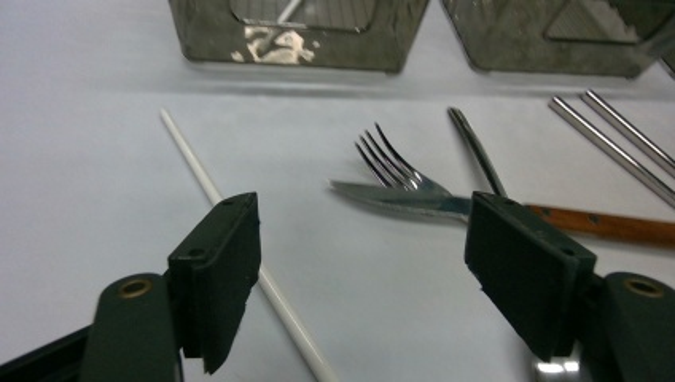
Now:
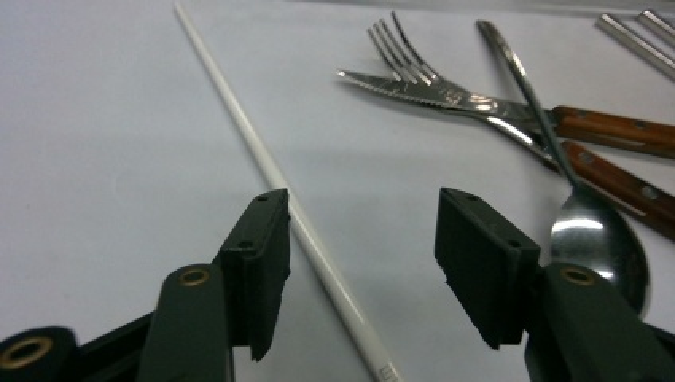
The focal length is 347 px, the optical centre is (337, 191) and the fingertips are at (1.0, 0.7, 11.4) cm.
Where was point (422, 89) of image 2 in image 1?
[408, 197]
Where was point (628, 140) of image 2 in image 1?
[586, 233]
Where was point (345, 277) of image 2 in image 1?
out of view
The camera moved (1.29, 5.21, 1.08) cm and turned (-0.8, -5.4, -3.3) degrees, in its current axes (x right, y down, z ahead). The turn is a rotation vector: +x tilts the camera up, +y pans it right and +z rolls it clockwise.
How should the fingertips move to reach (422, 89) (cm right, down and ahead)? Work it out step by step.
Match in image 1: (408, 197)
Lens distortion: small
Without the rotation = (408, 197) rotated by (0.8, 5.4, 3.3) degrees = (442, 197)
Disparity in y = 197 - 89 = 108 px
Pixels from centre = 197 - 191 = 6 px
Depth = (focal length × move down - pixels from centre × move ahead) / disparity = (347 × 5.21 - 6 × 1.08) / 108 = (1807.87 - 6.48) / 108 = 1801.39 / 108 = 16.7 cm
Right of the camera = (x - centre x) × depth / focal length = (422 - 337) × 16.7 / 347 = 4.1 cm
Down from the camera = (y - centre y) × depth / focal length = (89 - 191) × 16.7 / 347 = -4.9 cm
From the fingertips = (right, down, depth) - fingertips = (4.1, -4.9, 16.7) - (1.0, 0.7, 11.4) = (3.1, -5.6, 5.3) cm
Between the fingers? no
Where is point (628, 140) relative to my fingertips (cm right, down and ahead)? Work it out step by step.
Match in image 1: (586, 233)
Lens distortion: small
Without the rotation = (586, 233) rotated by (0.8, 5.4, 3.3) degrees = (636, 247)
Disparity in y = 247 - 140 = 107 px
Pixels from centre = 247 - 191 = 56 px
Depth = (focal length × move down - pixels from centre × move ahead) / disparity = (347 × 5.21 - 56 × 1.08) / 107 = (1807.87 - 60.48) / 107 = 1747.39 / 107 = 16.3 cm
Right of the camera = (x - centre x) × depth / focal length = (628 - 337) × 16.3 / 347 = 13.7 cm
Down from the camera = (y - centre y) × depth / focal length = (140 - 191) × 16.3 / 347 = -2.4 cm
From the fingertips = (right, down, depth) - fingertips = (13.7, -2.4, 16.3) - (1.0, 0.7, 11.4) = (12.7, -3.1, 4.9) cm
Between the fingers? no
